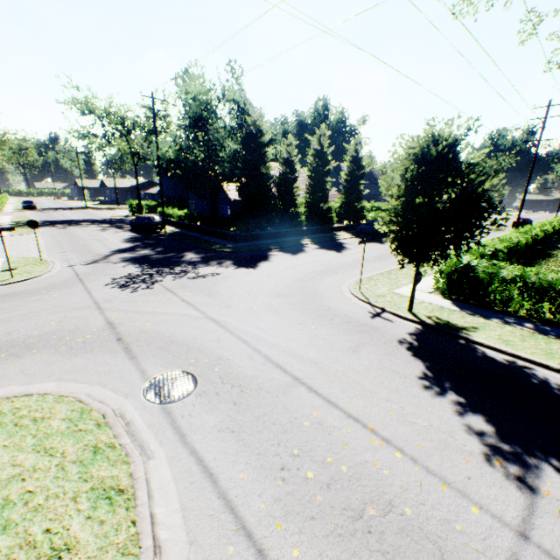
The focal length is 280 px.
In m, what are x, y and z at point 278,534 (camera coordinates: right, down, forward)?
(-0.02, 3.25, 3.58)

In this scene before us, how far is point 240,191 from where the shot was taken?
25188 millimetres

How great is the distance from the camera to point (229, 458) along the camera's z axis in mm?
4578

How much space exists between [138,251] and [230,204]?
854 inches

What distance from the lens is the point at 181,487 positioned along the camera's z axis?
4098mm

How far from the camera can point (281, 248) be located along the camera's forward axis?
2223 cm

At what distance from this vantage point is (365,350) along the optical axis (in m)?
7.91

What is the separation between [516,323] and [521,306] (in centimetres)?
125

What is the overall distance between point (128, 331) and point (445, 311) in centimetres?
1107

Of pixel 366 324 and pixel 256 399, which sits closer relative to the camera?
pixel 256 399

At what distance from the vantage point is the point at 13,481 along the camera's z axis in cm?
404

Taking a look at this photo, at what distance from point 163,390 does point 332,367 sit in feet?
13.1

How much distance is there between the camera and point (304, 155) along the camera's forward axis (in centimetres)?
7312

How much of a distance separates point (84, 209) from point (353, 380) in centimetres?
6636

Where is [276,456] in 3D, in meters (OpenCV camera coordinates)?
(-0.05, 2.92, 4.63)

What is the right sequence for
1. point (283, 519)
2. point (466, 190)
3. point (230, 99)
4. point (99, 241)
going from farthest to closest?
point (230, 99)
point (99, 241)
point (466, 190)
point (283, 519)

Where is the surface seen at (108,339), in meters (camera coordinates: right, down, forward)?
(-4.91, 1.72, 8.04)

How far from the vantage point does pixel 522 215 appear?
77500 mm

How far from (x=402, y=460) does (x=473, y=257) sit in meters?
10.8

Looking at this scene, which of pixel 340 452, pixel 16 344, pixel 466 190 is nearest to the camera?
pixel 340 452

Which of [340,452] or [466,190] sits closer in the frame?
[340,452]

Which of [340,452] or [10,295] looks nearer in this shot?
[340,452]

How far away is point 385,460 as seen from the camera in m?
4.61
